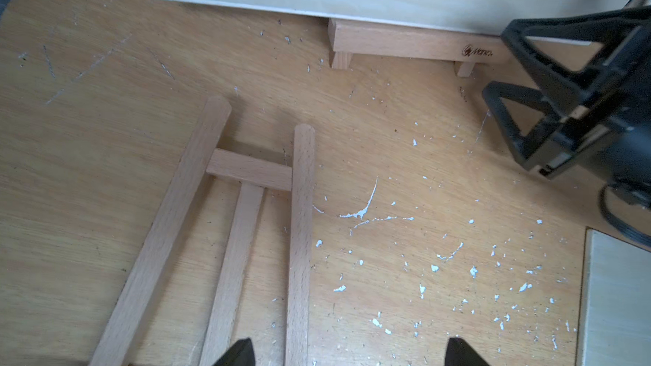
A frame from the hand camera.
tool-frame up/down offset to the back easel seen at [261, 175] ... up: 0.9in
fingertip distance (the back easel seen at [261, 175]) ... 5.8in
